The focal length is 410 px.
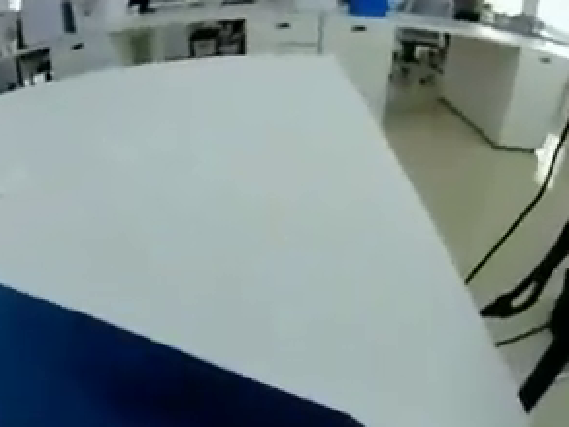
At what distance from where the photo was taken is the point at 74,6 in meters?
1.950

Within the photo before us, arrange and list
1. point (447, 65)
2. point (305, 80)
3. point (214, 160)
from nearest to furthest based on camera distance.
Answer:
point (214, 160)
point (305, 80)
point (447, 65)

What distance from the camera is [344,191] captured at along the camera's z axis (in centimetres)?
36.3

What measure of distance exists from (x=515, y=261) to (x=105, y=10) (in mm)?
2480

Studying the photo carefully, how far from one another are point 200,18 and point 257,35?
1.080 feet

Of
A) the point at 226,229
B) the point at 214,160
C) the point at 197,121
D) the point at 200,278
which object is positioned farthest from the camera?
the point at 197,121

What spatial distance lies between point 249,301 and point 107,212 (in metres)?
0.174

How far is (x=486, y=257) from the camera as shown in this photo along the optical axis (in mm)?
1492

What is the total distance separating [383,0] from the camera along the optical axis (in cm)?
204.0

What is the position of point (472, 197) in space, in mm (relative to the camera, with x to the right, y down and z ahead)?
(922, -99, 1885)

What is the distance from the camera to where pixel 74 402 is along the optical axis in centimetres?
17.8

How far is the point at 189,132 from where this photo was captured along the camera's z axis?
1.585ft

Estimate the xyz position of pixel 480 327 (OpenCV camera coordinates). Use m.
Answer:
(0.121, 0.069, 0.227)

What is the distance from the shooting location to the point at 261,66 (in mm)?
755

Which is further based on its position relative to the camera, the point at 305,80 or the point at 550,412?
the point at 550,412

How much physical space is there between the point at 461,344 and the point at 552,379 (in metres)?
0.328

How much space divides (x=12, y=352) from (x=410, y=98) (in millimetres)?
3407

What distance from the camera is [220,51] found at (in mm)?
4382

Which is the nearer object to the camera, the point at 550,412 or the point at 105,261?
the point at 105,261

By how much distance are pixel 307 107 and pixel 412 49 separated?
3.641m

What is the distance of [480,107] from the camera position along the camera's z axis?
254.2cm

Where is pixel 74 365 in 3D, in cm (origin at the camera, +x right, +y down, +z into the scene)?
(-11.8, 7.7, 19.3)
